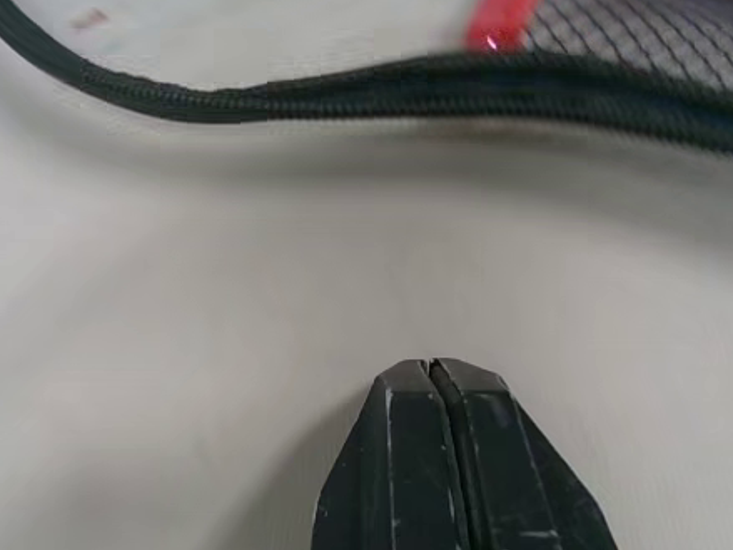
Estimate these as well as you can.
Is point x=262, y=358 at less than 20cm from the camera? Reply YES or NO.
YES
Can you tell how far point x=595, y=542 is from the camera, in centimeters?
I'd estimate 6.1cm.
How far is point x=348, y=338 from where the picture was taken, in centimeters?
Close to 10.6cm.
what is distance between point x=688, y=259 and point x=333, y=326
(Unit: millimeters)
Approximately 60mm.
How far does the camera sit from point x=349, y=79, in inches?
4.3in.
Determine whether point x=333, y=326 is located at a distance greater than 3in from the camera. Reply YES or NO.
YES
